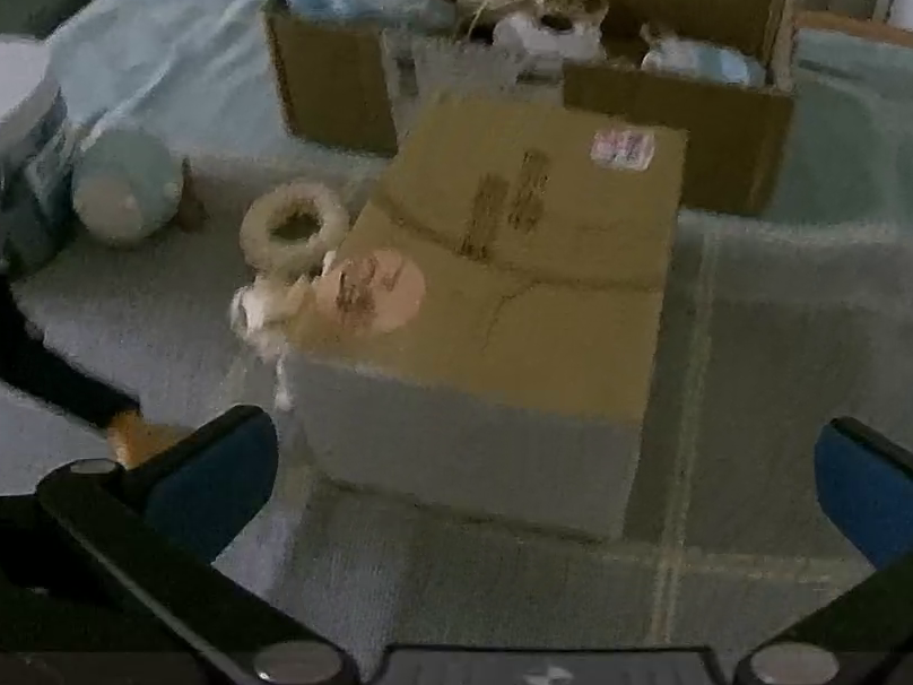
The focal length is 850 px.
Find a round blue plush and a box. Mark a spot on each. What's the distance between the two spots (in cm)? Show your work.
Round blue plush: pixel (128, 181), depth: about 30.3 cm
Box: pixel (474, 345), depth: about 21.5 cm
Offset in the image plane: about 15.4 cm
Depth offset = 30.3 - 21.5 = 8.8 cm
Straight-line distance = sqrt(offset in the image plane^2 + depth offset^2) = sqrt(15.4^2 + 8.8^2) = 17.7 cm
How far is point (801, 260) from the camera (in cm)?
32.8
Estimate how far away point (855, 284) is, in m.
0.32
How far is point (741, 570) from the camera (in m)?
0.23
